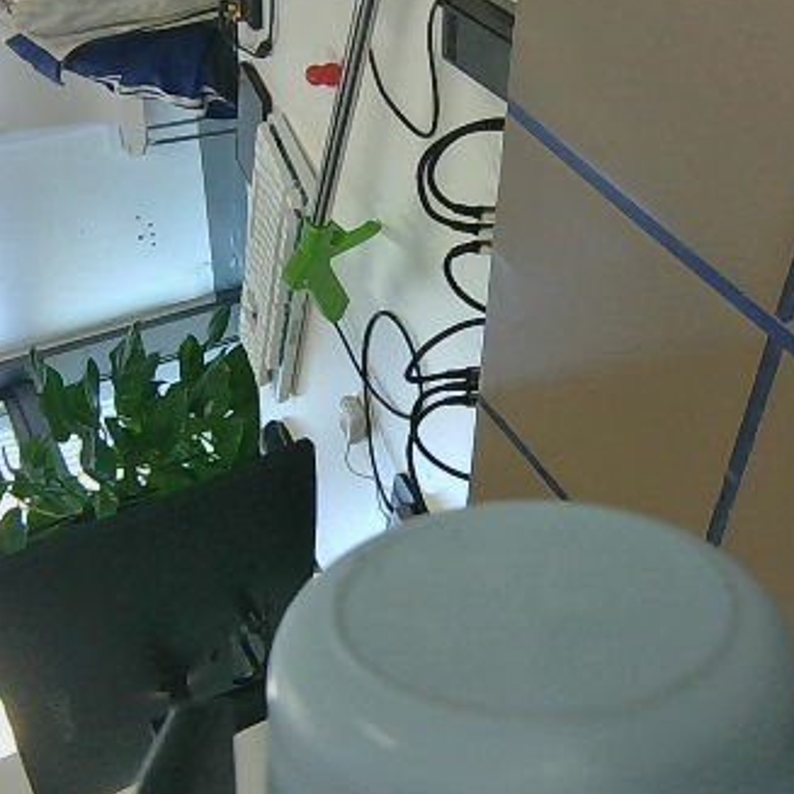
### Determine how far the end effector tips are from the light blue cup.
5.3 centimetres

